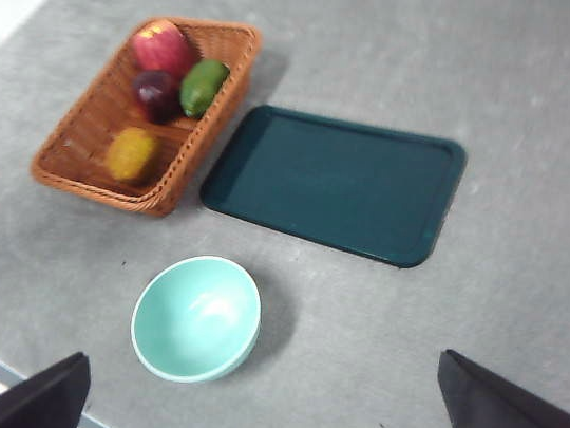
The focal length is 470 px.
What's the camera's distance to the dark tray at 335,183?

52.8 cm

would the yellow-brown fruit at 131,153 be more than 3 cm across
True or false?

true

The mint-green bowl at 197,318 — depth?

48.0 cm

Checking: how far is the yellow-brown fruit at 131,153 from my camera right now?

53.5 cm

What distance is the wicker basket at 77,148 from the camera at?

59.9 cm

